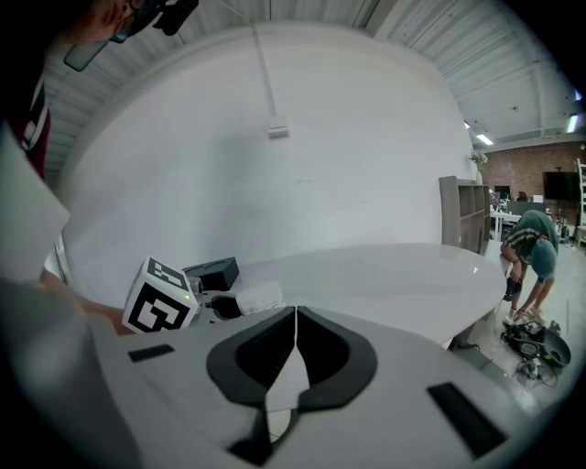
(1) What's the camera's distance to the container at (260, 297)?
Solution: ~20.1 centimeters.
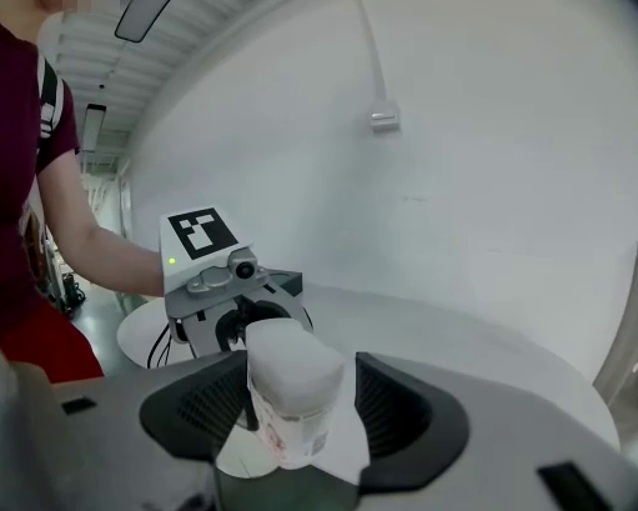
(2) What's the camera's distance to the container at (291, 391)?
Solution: ~8.2 centimeters.
